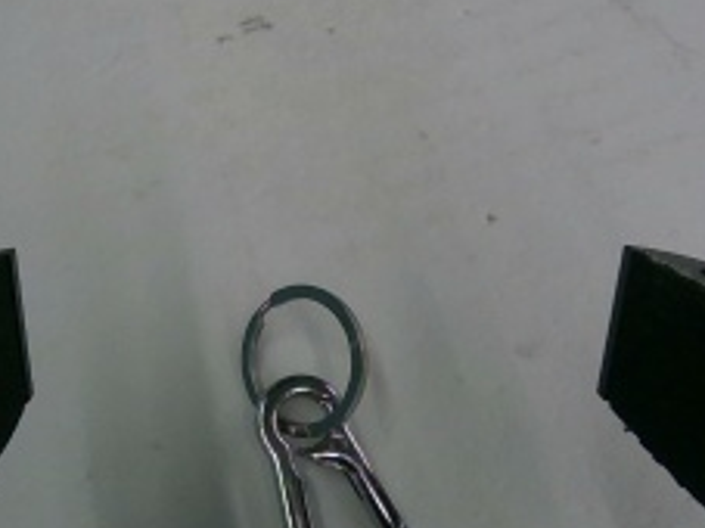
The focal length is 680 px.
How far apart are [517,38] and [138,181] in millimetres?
108

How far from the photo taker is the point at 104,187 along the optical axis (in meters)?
0.159

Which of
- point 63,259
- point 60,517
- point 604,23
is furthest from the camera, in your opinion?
point 604,23

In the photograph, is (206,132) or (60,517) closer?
(60,517)

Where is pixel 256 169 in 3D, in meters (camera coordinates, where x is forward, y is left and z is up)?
(0.165, 0.024, 0.023)

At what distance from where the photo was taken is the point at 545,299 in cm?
15.6

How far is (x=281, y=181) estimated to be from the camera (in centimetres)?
16.4

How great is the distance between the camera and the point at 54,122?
0.546 feet

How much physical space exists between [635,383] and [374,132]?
0.092 metres

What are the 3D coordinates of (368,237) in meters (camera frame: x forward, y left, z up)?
(0.159, -0.003, 0.006)

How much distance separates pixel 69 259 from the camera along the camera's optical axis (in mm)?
150

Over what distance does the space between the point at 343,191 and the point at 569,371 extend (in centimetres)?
6.3

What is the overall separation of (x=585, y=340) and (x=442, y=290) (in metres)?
0.031

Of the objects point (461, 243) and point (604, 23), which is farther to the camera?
point (604, 23)

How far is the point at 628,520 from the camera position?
138 millimetres

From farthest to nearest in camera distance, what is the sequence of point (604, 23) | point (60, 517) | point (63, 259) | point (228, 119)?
point (604, 23), point (228, 119), point (63, 259), point (60, 517)

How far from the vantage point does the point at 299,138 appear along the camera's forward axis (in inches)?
6.68

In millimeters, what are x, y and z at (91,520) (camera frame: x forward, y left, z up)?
(127, 51, -51)

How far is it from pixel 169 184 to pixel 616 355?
0.105 m

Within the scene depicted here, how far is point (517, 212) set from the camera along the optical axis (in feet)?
0.543

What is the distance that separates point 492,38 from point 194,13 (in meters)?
0.082

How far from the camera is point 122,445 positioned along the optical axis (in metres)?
0.134

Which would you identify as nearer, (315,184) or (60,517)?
(60,517)
